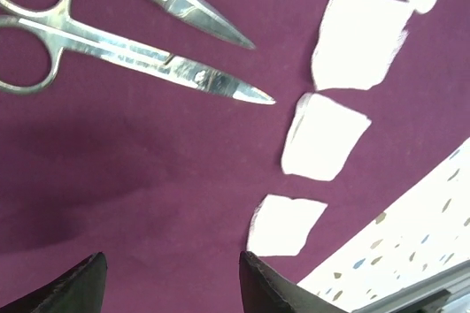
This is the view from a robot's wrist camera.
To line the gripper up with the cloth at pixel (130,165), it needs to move 0.8 inches to the left.
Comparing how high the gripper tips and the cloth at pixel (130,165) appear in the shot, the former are lower.
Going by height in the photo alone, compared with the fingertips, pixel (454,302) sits lower.
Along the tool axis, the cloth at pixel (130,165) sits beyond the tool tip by 1.7 inches.
